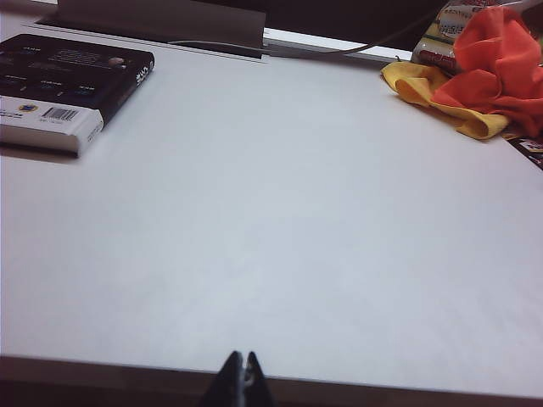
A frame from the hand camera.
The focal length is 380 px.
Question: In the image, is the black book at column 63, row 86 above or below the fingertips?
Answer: Above

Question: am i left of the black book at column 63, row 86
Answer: No

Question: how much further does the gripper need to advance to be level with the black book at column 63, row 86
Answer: ~345 millimeters

